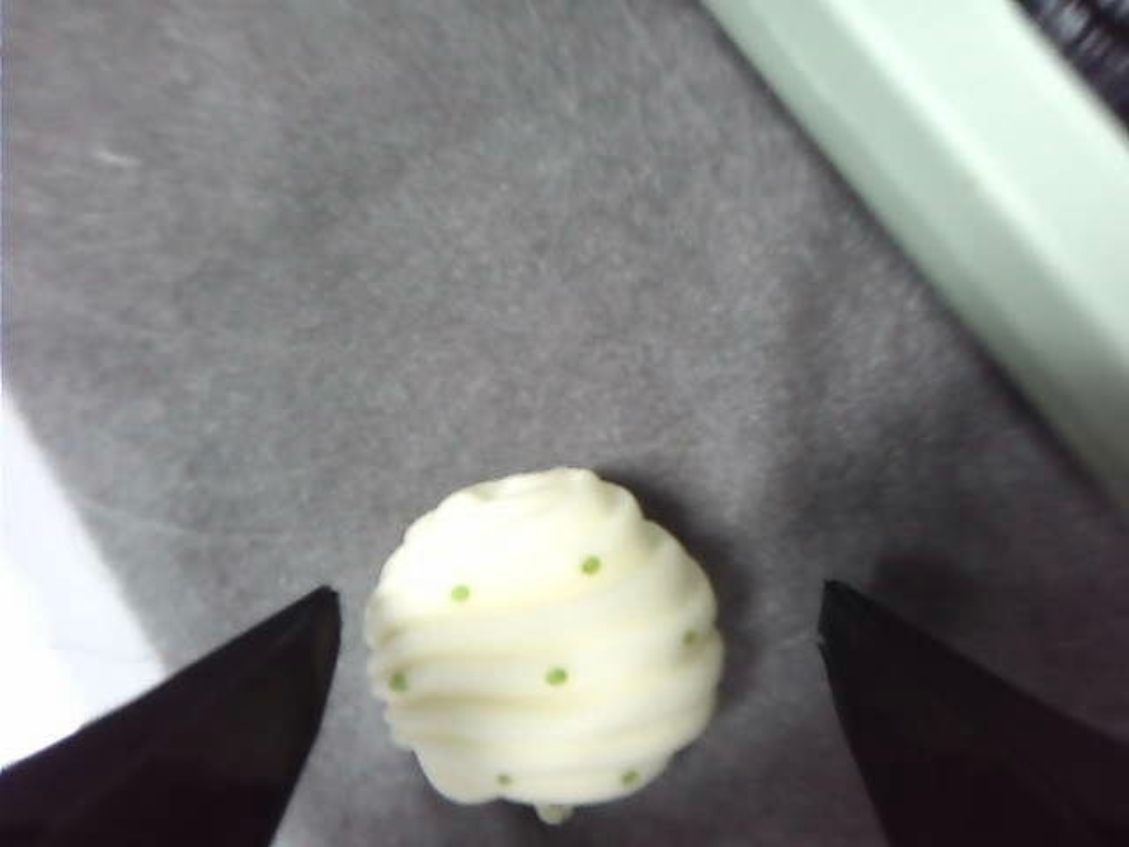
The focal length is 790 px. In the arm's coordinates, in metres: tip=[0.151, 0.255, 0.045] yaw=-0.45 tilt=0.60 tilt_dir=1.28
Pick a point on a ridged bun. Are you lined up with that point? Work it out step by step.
Ridged bun: pixel (545, 662)
Going straight down, the gripper lands at: (585, 611)
Error right in the image ≈ -0.005 m
Error up in the image ≈ -0.007 m
Image right, in the arm's axes = (cos(yaw), sin(yaw)) = (cos(-0.45), sin(-0.45)) = (0.900, -0.435)
Image up, in the arm's axes = (-sin(yaw), cos(yaw)) = (0.435, 0.900)
Move = error right × image right + error up × image up = -0.005 × (0.900, -0.435) + (-0.007) × (0.435, 0.900) = (-0.008, -0.004) m
Goal = tip + move = (0.151, 0.255) + (-0.008, -0.004) = (0.143, 0.251) m
Distance to move = √((-0.008)² + (-0.004)²) = 0.009 m
Lined up (within 0.02 m)? 0.009 < 0.02, so yes
